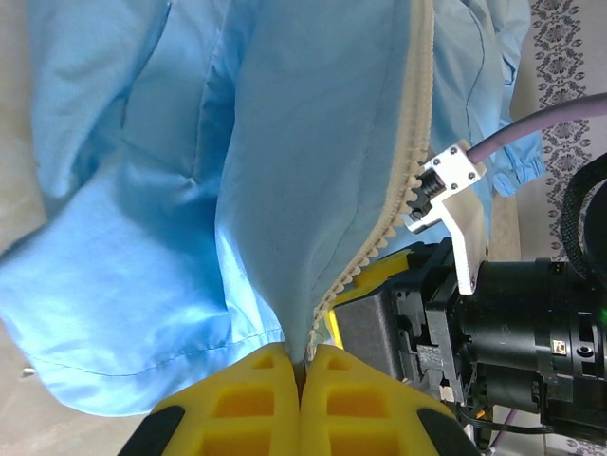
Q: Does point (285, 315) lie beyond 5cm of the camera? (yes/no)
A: Yes
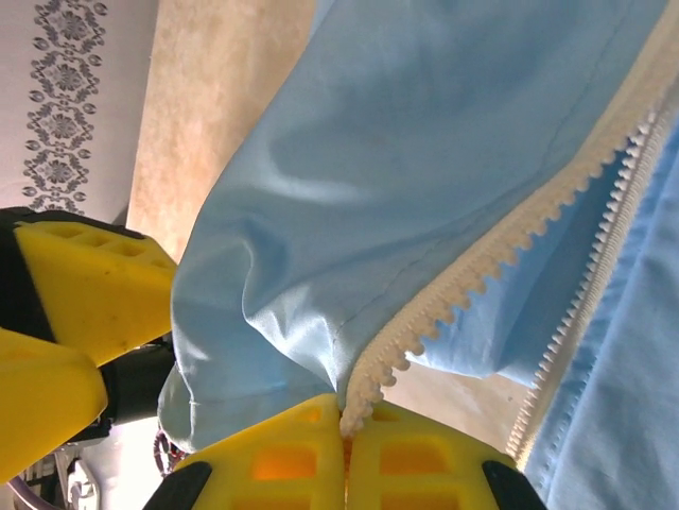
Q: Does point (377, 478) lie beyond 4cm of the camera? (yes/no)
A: Yes
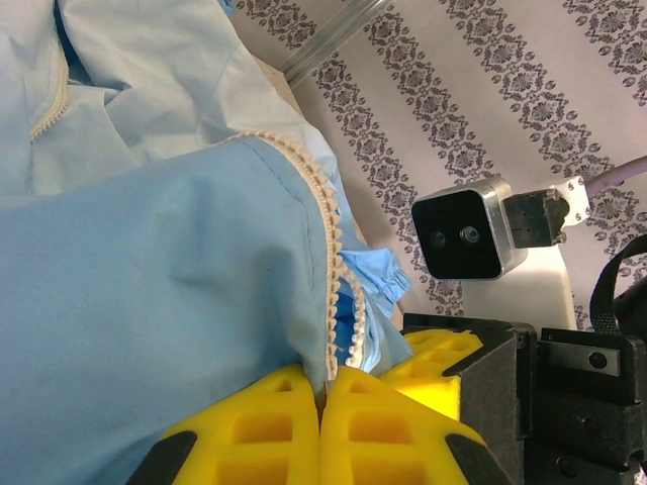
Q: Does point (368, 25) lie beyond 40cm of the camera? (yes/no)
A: Yes
